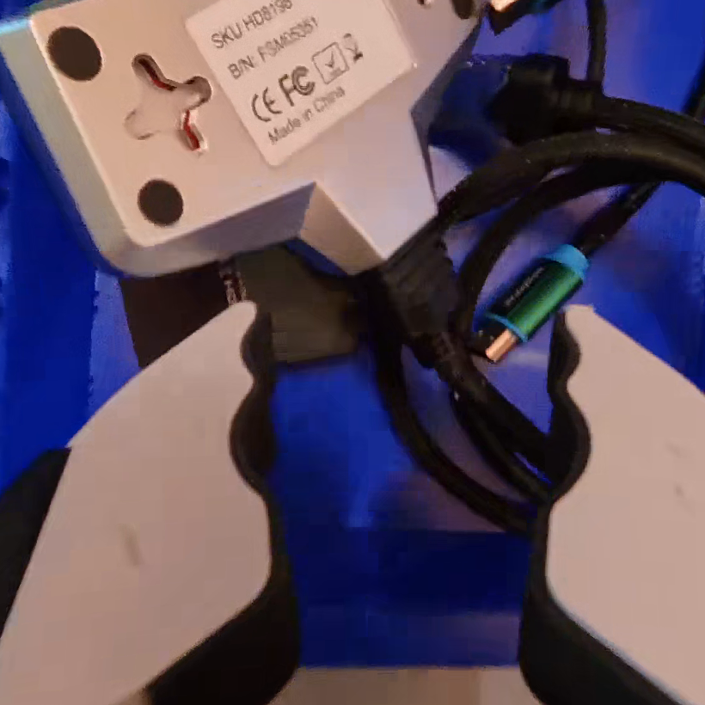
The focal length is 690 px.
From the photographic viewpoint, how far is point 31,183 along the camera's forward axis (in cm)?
15.5

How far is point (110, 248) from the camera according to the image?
108 mm

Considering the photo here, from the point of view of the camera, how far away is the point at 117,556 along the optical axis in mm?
78

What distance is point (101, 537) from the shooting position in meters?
0.08

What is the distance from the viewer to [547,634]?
0.07 m

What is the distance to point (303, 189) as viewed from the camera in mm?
123

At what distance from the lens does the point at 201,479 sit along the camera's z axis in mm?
87

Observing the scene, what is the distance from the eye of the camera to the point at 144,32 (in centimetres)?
10.6
